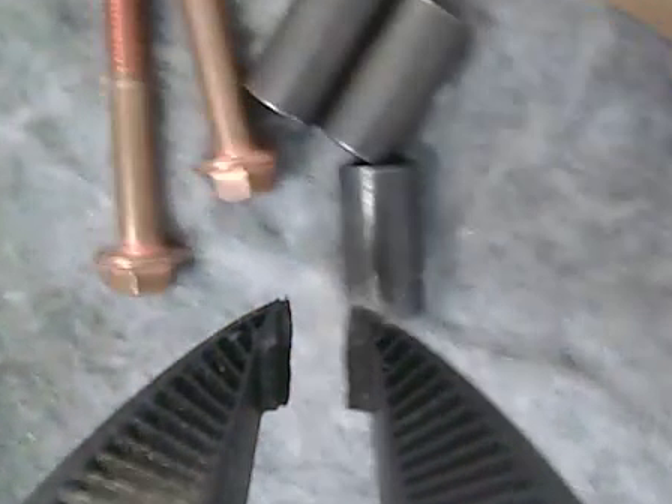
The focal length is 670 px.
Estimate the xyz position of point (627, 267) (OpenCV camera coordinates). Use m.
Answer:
(0.069, 0.004, 0.159)

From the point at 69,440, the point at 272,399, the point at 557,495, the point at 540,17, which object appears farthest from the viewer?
the point at 69,440

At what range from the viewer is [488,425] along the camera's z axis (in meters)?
0.10

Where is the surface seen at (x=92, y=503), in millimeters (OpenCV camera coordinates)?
(-29, 30, 84)

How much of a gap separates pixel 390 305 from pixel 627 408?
0.217 feet

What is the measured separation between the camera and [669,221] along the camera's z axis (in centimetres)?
15.6

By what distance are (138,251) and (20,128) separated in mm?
44

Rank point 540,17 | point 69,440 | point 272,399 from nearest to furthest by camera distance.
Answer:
point 272,399 → point 540,17 → point 69,440

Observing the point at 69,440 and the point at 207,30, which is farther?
the point at 69,440

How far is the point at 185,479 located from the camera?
0.293ft

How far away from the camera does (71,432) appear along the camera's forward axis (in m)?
0.18

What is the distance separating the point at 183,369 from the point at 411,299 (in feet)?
0.20

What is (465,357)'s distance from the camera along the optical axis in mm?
166

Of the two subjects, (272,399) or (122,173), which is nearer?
(272,399)

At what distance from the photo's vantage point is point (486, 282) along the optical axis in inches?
6.39

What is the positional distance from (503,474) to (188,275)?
0.10 m

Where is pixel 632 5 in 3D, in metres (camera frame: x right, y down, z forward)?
(0.065, -0.054, 0.144)

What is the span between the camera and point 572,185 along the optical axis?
15.6 cm

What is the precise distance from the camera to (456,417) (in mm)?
102

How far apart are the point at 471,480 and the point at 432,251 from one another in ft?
0.26

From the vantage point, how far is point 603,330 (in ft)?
0.53

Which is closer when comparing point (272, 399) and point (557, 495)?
point (557, 495)

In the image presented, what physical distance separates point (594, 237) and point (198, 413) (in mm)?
102
